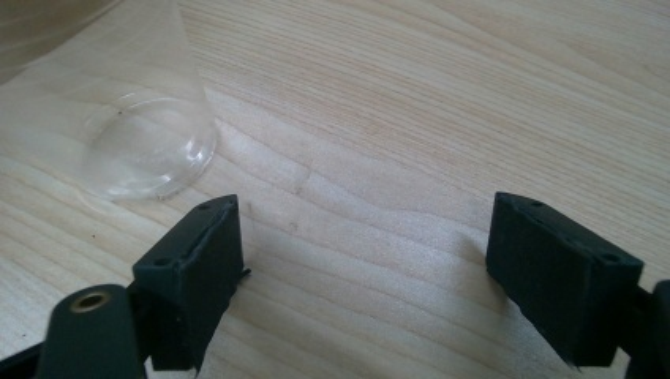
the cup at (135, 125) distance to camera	13.1 centimeters
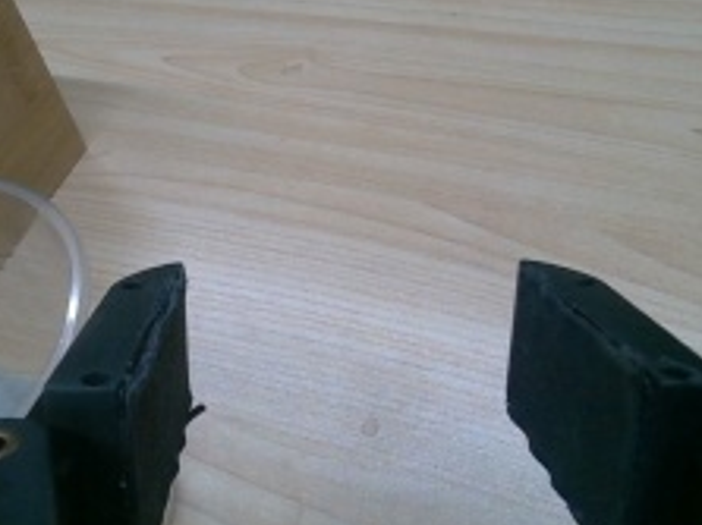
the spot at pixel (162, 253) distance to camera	23.7 centimeters
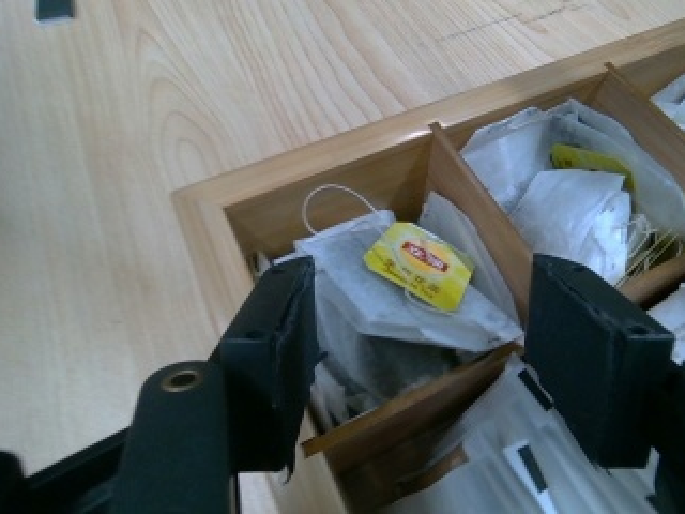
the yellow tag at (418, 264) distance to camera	12.8 centimeters
